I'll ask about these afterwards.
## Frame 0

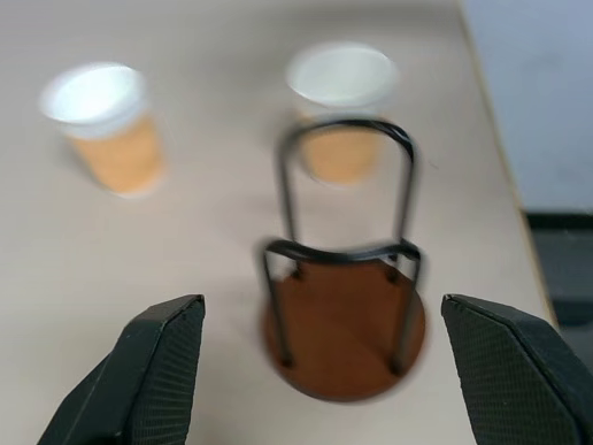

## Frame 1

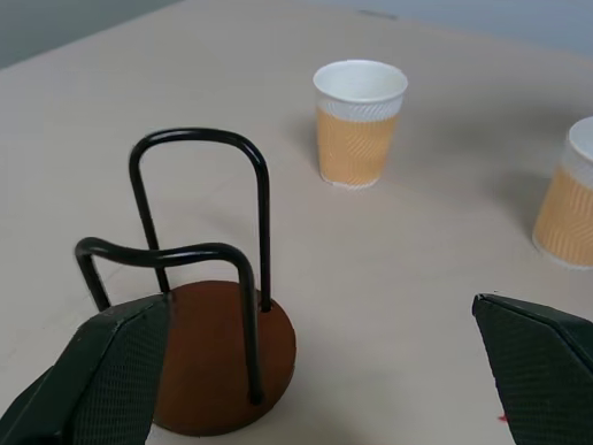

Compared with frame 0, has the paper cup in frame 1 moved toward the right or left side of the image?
Right
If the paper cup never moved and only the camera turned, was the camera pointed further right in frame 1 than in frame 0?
No
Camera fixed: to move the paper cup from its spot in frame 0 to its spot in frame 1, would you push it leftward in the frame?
No
